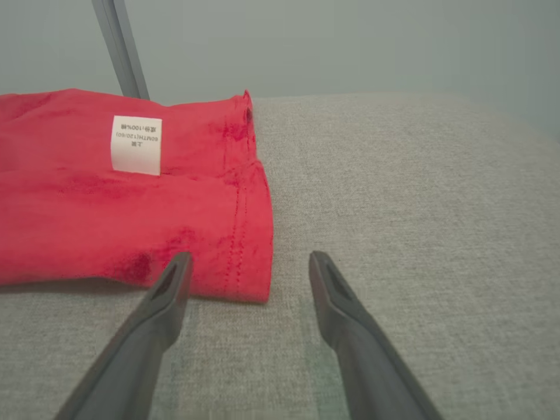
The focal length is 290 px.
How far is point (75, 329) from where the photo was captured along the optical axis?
0.318 ft

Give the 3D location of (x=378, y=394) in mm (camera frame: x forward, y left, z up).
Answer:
(59, -20, -38)

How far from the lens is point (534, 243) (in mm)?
154

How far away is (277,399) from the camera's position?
89 millimetres

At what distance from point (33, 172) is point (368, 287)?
0.18 meters

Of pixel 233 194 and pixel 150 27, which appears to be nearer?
pixel 233 194

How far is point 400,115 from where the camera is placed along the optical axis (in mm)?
274

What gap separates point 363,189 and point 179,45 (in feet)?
1.63

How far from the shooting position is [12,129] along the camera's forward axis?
0.19m

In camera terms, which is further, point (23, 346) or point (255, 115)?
point (255, 115)

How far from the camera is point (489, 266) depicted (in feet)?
0.46

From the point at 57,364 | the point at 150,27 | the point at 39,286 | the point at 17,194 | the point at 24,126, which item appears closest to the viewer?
the point at 57,364

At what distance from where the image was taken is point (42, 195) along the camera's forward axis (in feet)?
0.43

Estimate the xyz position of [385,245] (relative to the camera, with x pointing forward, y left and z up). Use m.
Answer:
(0.144, -0.050, -0.017)

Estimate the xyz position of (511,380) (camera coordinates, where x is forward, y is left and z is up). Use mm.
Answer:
(102, -80, -59)

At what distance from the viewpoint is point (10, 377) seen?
8.3 cm

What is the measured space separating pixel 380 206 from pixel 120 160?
14.3cm

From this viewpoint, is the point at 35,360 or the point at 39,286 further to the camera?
the point at 39,286

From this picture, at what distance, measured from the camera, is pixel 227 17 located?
50.1 cm

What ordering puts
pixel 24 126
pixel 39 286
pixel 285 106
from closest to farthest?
pixel 39 286, pixel 24 126, pixel 285 106

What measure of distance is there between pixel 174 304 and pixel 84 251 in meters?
0.06

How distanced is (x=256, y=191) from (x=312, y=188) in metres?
0.04

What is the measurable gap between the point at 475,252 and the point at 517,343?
0.149 ft
